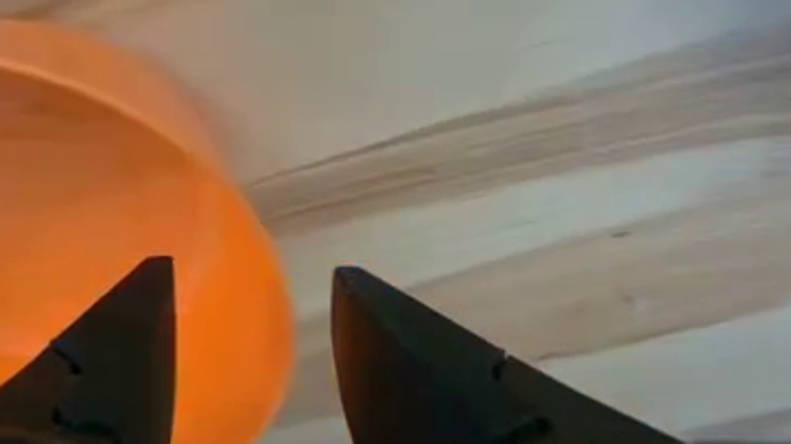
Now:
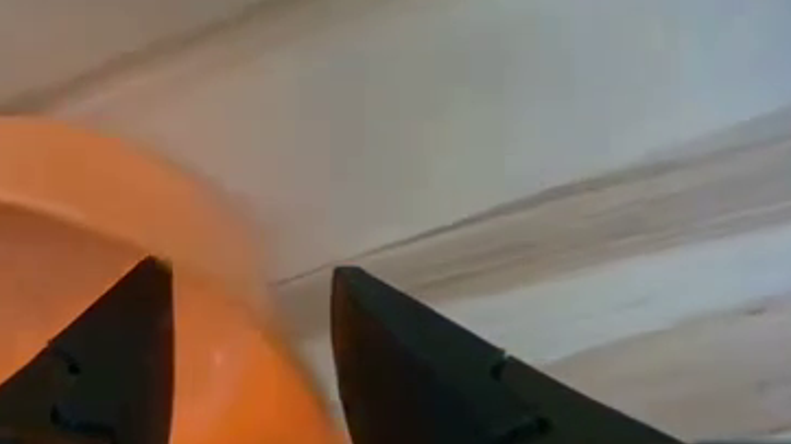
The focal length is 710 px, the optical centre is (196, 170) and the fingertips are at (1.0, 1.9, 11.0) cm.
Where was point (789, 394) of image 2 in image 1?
[651, 306]
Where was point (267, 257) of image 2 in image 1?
[238, 162]
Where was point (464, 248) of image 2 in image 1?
[378, 168]
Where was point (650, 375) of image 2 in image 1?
[532, 286]
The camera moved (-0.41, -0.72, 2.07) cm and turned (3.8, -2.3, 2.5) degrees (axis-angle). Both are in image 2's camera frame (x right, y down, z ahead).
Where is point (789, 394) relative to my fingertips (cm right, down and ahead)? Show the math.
In image 1: (651, 306)
Lens distortion: small
Corrected for the turn = (651, 306) rotated by (-3.8, 2.3, -2.5) degrees = (706, 338)
Disparity in x = 706 - 789 = -83 px
Pixels from centre = 706 - 196 = 510 px
Depth = (focal length * move right - pixels from centre * move ahead) / disparity = (710 * (-0.41) - 510 * 2.07) / (-83) = (-291.1 - 1055.7) / (-83) = -1346.8 / (-83) = 16.2 cm
Right of the camera: about 13.7 cm
Down from the camera: about 5.2 cm
From the fingertips = (right, down, depth) - fingertips = (13.7, 5.2, 16.2) - (1.0, 1.9, 11.0) = (12.7, 3.3, 5.2) cm
Between the fingers? no
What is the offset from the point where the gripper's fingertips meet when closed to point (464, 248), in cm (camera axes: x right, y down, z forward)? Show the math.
In image 1: (378, 168)
Lens distortion: small
Corrected for the turn = (378, 168) rotated by (-3.8, 2.3, -2.5) degrees = (410, 207)
Disparity in x = 410 - 464 = -54 px
Pixels from centre = 410 - 196 = 214 px
Depth = (focal length * move right - pixels from centre * move ahead) / disparity = (710 * (-0.41) - 214 * 2.07) / (-54) = (-291.1 - 442.98) / (-54) = -734.08 / (-54) = 13.6 cm
Right of the camera = (x - centre x) * depth / focal length = (464 - 196) * 13.6 / 710 = 5.1 cm
Down from the camera = (y - centre y) * depth / focal length = (248 - 170) * 13.6 / 710 = 1.5 cm
From the fingertips = (right, down, depth) - fingertips = (5.1, 1.5, 13.6) - (1.0, 1.9, 11.0) = (4.1, -0.4, 2.6) cm
Between the fingers? no
